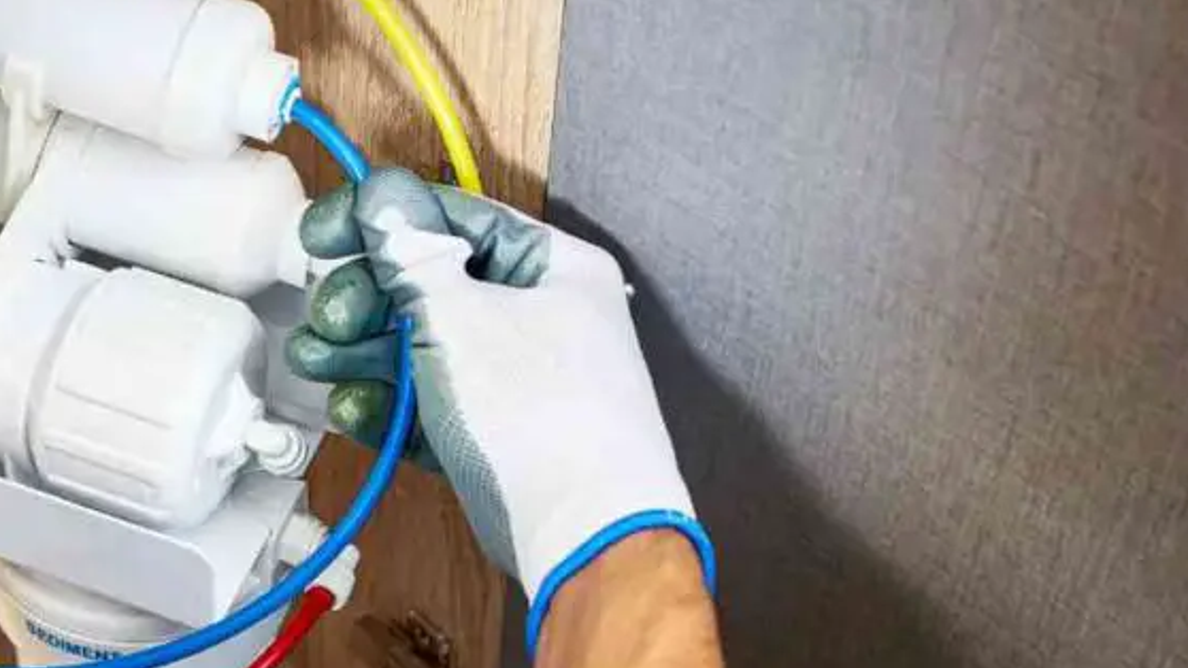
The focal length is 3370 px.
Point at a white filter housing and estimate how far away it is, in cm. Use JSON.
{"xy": [28, 356], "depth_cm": 116.1}
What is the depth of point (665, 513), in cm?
111.3
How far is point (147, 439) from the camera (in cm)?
114.8
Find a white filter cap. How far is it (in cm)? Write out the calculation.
Pixel: (147, 401)
Endpoints: (111, 511), (188, 284)
Span in the image = √((188 − 111)² + (511 − 284)²) = 240 px
Physical span ≈ 8.2 cm
Distance = focal length × physical span / span in the image = 3370 × 8.2 / 240 = 115.1 cm
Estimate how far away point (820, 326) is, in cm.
113.7
